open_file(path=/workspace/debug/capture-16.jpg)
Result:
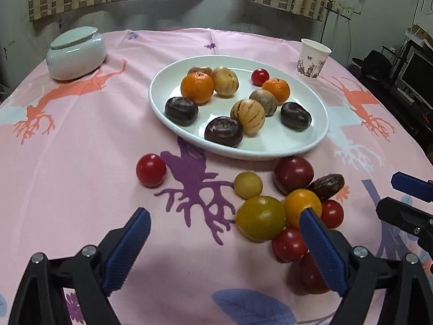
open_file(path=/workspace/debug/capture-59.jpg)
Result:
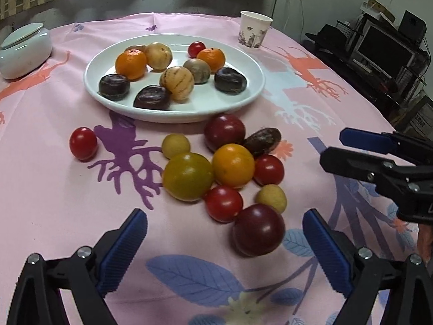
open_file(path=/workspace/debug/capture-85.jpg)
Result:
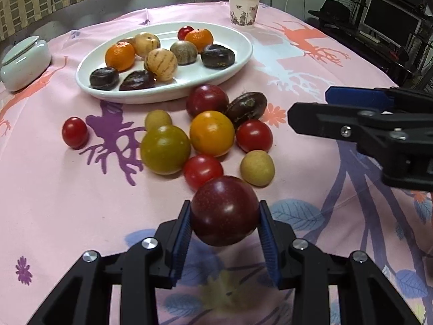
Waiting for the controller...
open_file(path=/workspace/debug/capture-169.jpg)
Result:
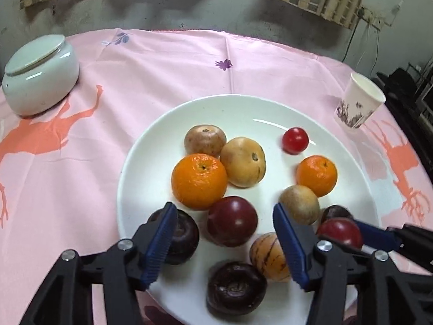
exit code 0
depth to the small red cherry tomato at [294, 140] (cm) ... 22.3
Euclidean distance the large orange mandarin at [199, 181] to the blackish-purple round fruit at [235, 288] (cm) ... 8.3
